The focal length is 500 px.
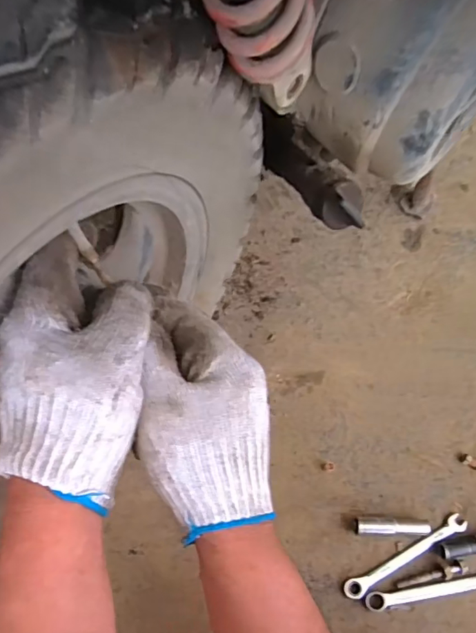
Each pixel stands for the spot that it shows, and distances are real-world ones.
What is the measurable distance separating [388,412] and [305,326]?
14.1 centimetres

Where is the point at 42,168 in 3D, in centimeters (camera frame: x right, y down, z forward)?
(-7.1, -4.8, 20.0)

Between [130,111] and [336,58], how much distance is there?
14.4 centimetres

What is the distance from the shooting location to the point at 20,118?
182 millimetres

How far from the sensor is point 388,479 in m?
0.553

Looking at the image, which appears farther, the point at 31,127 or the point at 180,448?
the point at 180,448

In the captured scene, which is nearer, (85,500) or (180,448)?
(85,500)

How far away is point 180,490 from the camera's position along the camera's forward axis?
9.72 inches

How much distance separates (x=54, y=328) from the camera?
255mm

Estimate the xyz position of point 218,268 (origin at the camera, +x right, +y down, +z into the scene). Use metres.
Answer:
(-0.018, -0.031, 0.447)

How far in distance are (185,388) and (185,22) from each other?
15.2cm

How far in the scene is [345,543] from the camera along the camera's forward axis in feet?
1.699

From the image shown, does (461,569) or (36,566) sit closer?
(36,566)

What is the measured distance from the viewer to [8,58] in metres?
0.180

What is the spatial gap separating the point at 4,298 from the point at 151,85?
12.4 centimetres

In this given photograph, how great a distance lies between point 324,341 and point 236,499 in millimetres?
387

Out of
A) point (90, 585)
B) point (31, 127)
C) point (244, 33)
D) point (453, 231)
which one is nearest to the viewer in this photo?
point (31, 127)

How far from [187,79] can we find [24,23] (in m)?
0.081

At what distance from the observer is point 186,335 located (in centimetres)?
29.0

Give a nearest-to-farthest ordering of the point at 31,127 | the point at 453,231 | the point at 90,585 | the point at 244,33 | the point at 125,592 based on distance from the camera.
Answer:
the point at 31,127, the point at 90,585, the point at 244,33, the point at 125,592, the point at 453,231

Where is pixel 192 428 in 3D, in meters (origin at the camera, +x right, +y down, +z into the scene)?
(-0.024, 0.059, 0.253)

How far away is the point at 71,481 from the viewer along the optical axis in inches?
8.74

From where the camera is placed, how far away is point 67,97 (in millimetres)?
195
